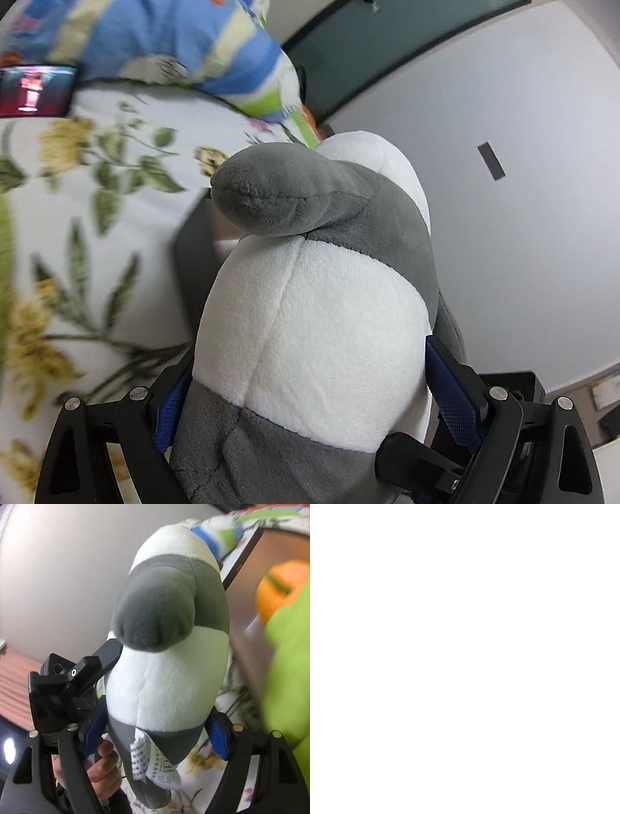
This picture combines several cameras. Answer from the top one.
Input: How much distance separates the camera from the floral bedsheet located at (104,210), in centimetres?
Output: 22.5 centimetres
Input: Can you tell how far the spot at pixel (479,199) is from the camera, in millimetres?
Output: 1477 millimetres
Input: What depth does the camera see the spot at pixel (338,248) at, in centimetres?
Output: 8.7 centimetres
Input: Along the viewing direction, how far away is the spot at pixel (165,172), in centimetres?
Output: 30.0 centimetres
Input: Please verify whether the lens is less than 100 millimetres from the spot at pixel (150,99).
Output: no
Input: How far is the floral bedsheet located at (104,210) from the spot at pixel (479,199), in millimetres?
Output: 1852 millimetres
